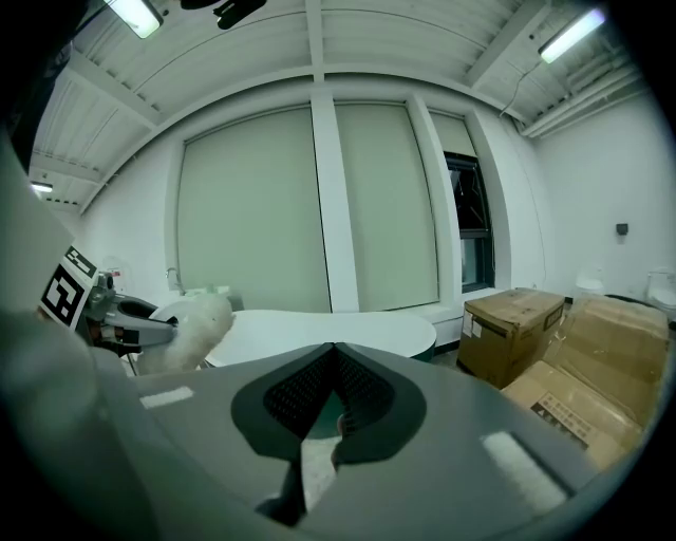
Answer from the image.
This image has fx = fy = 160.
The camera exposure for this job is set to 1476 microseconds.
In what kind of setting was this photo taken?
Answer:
An indoor room with white walls
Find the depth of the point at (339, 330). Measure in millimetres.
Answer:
1060 mm
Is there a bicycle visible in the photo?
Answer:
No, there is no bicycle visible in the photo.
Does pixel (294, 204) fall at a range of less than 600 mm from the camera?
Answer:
no
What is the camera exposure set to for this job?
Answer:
1476 microseconds
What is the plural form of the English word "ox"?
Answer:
Oxen
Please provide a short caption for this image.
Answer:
Fisheye view from a robotic gripper
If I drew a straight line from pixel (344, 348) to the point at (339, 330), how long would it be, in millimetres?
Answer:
1033 mm
